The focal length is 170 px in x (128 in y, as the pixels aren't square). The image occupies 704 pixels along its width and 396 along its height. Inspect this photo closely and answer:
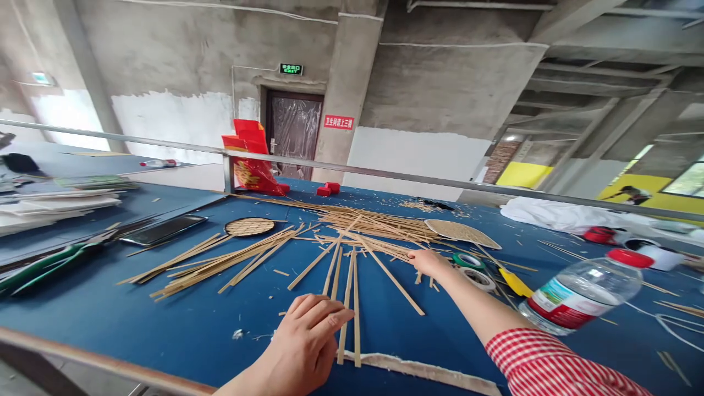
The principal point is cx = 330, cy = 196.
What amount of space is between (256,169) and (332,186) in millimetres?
442

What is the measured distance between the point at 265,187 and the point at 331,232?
0.47 metres

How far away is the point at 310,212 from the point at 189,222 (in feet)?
1.30

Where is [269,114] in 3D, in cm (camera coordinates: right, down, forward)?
(-98.7, -176.2, 280.0)

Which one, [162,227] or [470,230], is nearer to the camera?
[162,227]

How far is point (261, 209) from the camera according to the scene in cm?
70.8

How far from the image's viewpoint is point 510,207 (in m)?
1.17

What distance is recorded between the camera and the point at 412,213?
2.865 feet

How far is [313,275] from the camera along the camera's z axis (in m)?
0.38

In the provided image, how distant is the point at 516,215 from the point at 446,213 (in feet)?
1.76

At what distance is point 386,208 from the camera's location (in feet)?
2.99

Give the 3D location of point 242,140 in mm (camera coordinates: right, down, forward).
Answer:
(-371, -310, 723)

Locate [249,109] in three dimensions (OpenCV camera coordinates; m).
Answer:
(-1.236, -1.751, 2.622)

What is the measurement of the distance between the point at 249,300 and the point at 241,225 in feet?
1.01

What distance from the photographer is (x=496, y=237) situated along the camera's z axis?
0.75 metres

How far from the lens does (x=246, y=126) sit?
756 millimetres

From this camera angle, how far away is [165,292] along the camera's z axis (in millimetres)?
301

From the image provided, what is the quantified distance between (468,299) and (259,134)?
0.93 m

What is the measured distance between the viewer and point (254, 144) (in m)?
0.74
